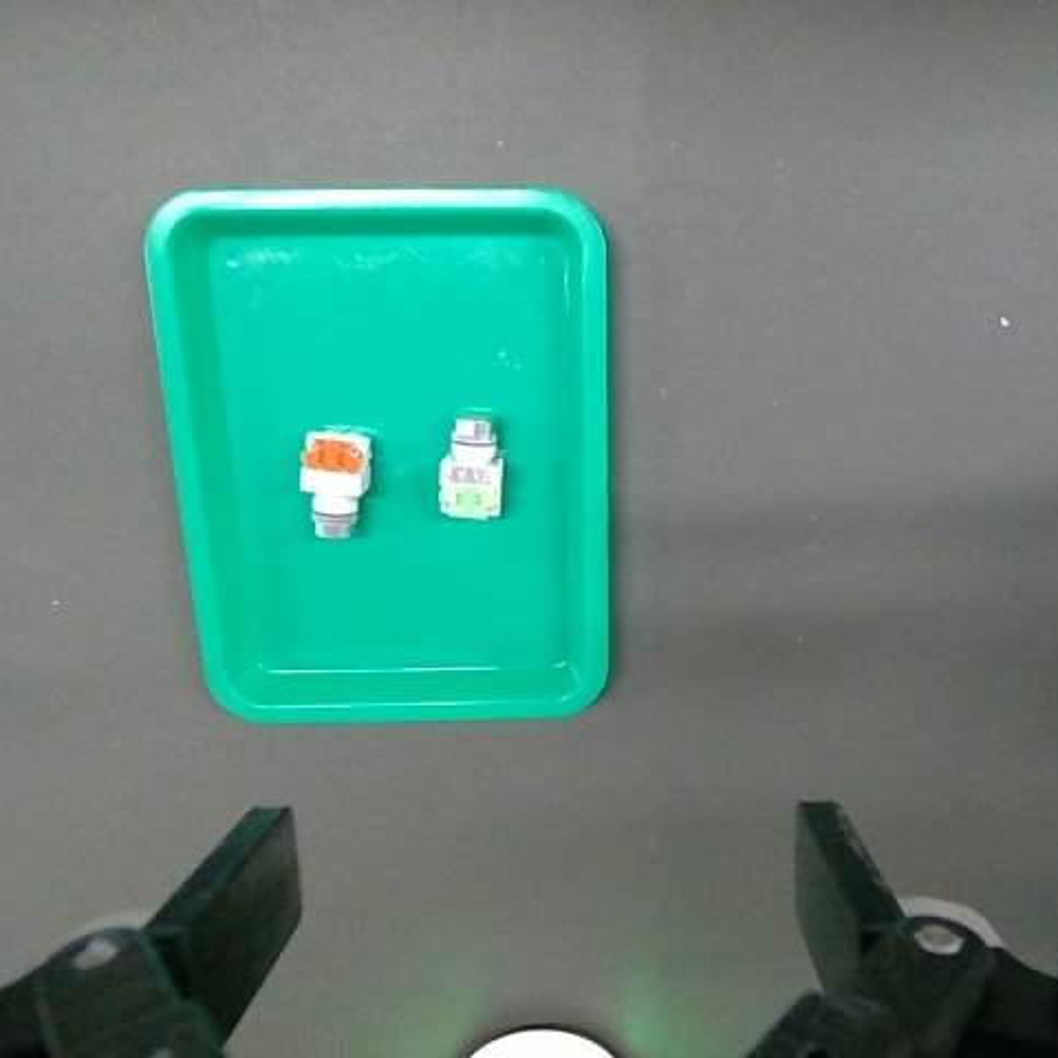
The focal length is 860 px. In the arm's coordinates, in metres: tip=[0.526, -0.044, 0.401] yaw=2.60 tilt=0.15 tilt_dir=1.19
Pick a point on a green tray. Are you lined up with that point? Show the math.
Green tray: pixel (384, 314)
Going straight down, the gripper lands at: (571, 490)
Offset right in the image ≈ -0.111 m
Offset up in the image ≈ 0.112 m
Image right, in the arm's axes = (cos(yaw), sin(yaw)) = (cos(2.60), sin(2.60)) = (-0.857, 0.516)
Image up, in the arm's axes = (-sin(yaw), cos(yaw)) = (-0.516, -0.857)
Move = offset right · image right + offset up · image up = -0.111 · (-0.857, 0.516) + 0.112 · (-0.516, -0.857) = (0.037, -0.153) m
Goal = tip + move = (0.526, -0.044) + (0.037, -0.153) = (0.563, -0.197) m
Length of the move = √(0.037² + (-0.153)²) = 0.157 m
Lined up (within 0.02 m)? 0.157 ≥ 0.02, so no
